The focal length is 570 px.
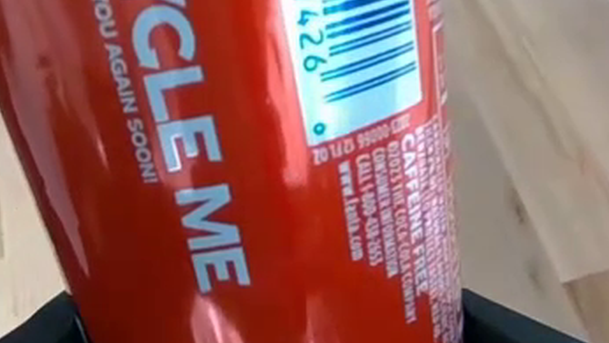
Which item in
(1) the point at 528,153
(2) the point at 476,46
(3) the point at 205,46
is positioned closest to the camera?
(3) the point at 205,46

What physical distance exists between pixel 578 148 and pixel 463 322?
10.51 inches

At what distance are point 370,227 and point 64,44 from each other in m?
0.04

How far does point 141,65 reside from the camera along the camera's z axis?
0.196ft

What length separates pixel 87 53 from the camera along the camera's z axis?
6.0cm

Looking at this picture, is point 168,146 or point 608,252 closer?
point 168,146

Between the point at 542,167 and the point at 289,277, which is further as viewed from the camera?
the point at 542,167

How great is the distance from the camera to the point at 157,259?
6.7 centimetres

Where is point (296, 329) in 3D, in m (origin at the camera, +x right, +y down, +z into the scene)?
(-0.001, 0.020, 0.070)

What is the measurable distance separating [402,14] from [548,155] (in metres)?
0.29

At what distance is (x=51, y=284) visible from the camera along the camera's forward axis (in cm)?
34.7

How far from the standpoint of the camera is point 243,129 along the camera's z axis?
0.06 meters

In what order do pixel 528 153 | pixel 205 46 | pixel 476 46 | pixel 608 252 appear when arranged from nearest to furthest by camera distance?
pixel 205 46
pixel 608 252
pixel 528 153
pixel 476 46

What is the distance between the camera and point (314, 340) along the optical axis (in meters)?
0.07

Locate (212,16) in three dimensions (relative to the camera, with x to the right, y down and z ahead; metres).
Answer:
(-0.010, -0.016, 0.059)

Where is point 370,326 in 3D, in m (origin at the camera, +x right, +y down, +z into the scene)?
(0.008, 0.020, 0.074)

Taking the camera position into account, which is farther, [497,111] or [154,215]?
[497,111]

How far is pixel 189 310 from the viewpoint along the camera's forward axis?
69mm

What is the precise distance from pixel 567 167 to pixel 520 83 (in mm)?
57

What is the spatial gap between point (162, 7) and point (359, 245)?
0.04 meters

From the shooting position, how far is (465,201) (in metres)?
0.33

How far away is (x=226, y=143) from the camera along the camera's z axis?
0.06m
